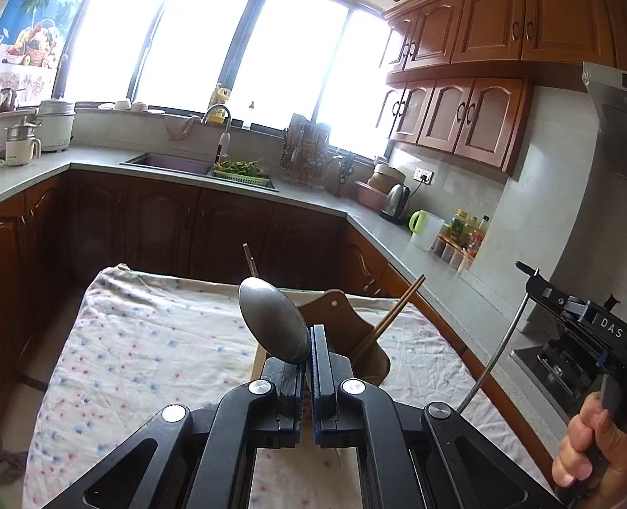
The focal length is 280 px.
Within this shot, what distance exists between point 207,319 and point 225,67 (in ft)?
5.850

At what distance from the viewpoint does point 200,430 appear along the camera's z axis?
2.27 inches

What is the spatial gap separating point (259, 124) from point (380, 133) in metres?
0.824

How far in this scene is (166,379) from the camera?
1.034ft

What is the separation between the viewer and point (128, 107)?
132.3 centimetres

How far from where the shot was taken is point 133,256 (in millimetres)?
1186

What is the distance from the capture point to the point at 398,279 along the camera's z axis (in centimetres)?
93.4

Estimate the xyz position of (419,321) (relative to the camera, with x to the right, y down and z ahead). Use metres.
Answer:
(0.278, 0.173, 0.680)

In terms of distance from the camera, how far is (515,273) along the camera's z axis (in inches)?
31.18

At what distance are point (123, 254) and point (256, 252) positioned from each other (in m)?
0.698

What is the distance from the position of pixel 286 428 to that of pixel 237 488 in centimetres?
2.6

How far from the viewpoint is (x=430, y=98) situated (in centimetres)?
125.0

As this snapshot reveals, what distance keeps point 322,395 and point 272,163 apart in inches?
67.99

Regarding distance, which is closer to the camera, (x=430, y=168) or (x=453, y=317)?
(x=453, y=317)

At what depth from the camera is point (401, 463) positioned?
4.5 centimetres

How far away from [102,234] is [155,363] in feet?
3.724

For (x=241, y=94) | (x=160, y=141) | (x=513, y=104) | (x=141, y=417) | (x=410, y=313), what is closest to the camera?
(x=141, y=417)

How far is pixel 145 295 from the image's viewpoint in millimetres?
449

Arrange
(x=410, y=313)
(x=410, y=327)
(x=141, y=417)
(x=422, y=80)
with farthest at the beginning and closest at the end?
1. (x=422, y=80)
2. (x=410, y=313)
3. (x=410, y=327)
4. (x=141, y=417)

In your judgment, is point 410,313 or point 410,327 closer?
point 410,327

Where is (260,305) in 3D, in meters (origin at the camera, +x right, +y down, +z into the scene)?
(-0.017, 0.017, 0.090)

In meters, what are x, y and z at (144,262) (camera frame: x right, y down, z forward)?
(-0.848, 0.033, 1.217)

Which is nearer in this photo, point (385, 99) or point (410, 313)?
point (410, 313)
